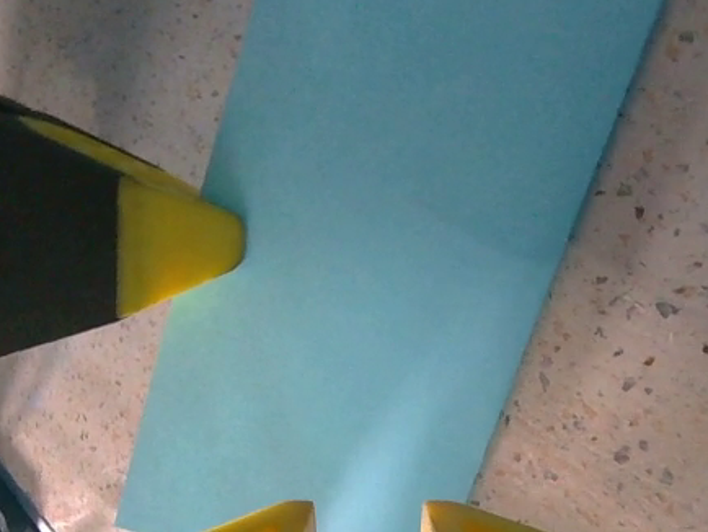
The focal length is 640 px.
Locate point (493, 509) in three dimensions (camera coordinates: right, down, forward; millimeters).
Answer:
(36, 63, 161)

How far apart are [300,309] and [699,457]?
0.359 ft

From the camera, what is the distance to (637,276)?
0.14 meters

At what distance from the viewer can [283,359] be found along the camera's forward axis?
0.19m

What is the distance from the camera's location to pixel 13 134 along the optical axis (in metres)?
0.14

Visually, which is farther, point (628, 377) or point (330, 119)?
point (330, 119)

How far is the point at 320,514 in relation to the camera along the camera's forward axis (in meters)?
0.19

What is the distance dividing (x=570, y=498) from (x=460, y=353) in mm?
43

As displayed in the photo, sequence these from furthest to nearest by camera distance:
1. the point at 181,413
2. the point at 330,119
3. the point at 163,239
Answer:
1. the point at 181,413
2. the point at 330,119
3. the point at 163,239

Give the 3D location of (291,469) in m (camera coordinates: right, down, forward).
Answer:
(-0.019, 0.063, 0.195)

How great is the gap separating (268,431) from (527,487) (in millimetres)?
83

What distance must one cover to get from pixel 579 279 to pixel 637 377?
0.97 inches

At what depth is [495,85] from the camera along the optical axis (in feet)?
0.51

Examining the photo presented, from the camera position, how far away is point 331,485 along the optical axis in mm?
188

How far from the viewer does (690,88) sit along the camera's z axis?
12.8 cm

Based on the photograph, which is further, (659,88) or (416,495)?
(416,495)

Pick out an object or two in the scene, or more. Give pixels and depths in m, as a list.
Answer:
- paper (439, 177): 0.165 m

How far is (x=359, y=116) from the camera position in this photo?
0.18 m
